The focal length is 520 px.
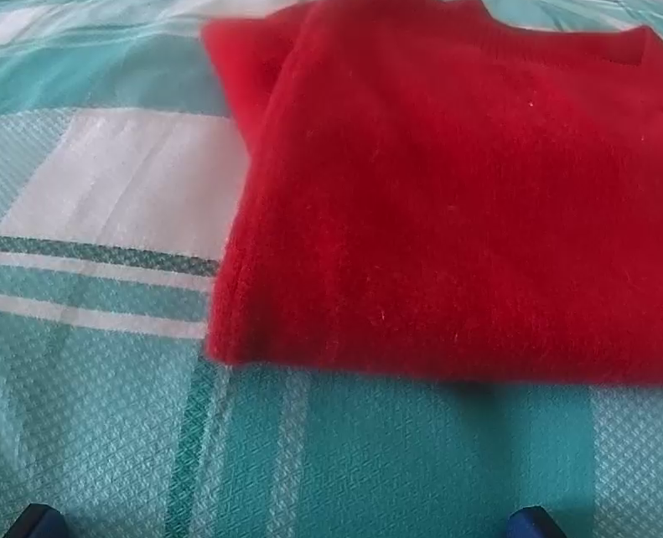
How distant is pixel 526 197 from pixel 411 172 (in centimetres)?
3.3

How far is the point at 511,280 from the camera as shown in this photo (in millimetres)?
119

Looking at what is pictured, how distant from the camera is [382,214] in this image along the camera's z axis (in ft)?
0.409

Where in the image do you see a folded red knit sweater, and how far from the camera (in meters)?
[526,209], 0.134 meters

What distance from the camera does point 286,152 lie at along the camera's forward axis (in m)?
0.130

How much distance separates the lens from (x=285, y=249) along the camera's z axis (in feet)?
0.374

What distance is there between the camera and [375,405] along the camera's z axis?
10.5cm

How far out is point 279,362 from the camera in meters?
0.109

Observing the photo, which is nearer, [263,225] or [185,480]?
[185,480]

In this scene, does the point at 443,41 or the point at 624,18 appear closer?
the point at 443,41

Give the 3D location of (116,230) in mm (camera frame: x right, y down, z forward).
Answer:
(-61, -13, 141)

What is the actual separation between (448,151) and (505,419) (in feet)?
0.248

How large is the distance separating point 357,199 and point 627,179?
92 millimetres

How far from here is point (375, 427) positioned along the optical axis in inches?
4.01

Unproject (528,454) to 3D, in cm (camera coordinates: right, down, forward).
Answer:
(4.3, 3.8, 9.9)

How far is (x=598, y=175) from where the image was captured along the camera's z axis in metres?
0.145

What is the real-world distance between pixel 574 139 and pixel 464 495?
0.121 metres

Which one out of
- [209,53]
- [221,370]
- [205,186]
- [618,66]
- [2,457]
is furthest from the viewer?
[618,66]
